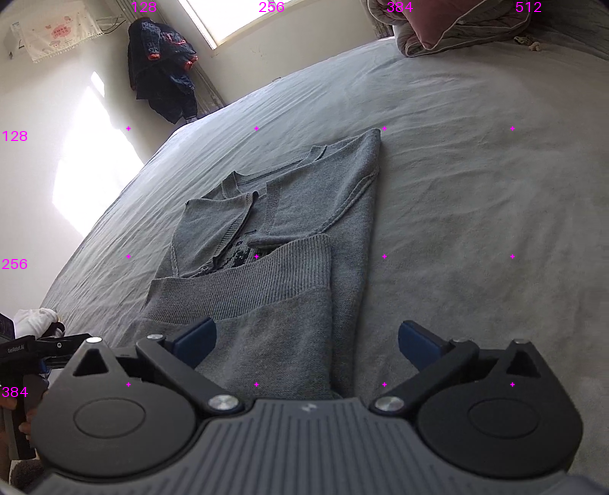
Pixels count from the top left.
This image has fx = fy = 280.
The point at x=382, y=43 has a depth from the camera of 37 inches.
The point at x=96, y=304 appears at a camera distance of 18 inches.
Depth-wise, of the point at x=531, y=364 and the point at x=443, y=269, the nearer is the point at x=531, y=364.
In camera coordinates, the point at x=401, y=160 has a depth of 12 inches.
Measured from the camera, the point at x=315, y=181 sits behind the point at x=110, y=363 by 11 inches.
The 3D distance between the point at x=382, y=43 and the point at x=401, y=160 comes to 42 inches.
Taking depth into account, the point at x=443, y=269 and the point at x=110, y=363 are 8 inches apart.
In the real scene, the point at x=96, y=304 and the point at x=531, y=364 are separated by 25 inches, point to point.
